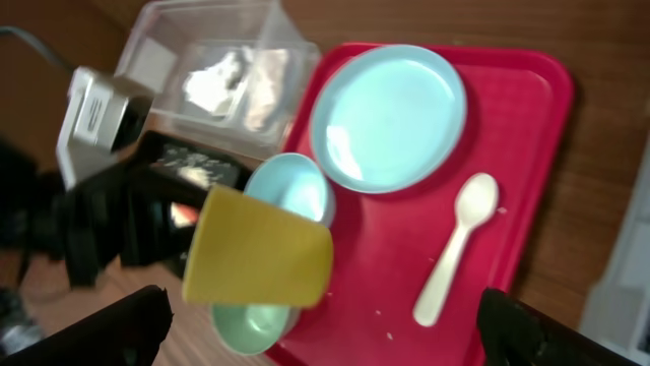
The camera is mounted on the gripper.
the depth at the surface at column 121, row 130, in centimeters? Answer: 21.6
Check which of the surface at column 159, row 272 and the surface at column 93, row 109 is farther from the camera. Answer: surface at column 159, row 272
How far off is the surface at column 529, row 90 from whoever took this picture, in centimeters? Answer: 33.1
